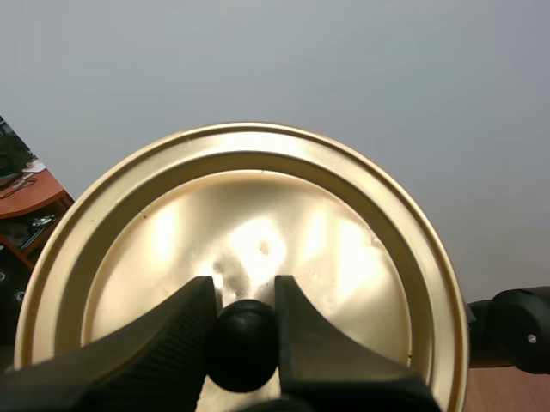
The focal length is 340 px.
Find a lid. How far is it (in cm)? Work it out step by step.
Location: (239, 203)
Opposite edges: (51, 237), (453, 276)
Apparent size = √((453 − 51)² + (276 − 237)²) = 404 px
Actual size ≈ 16.0 cm
Distance from the camera = focal length × actual size / apparent size = 340 × 16.0 / 404 = 13.5 cm
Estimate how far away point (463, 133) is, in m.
0.388
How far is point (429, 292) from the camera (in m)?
0.131
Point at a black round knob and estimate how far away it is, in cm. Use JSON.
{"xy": [241, 355], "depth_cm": 10.7}
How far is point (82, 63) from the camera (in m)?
0.383
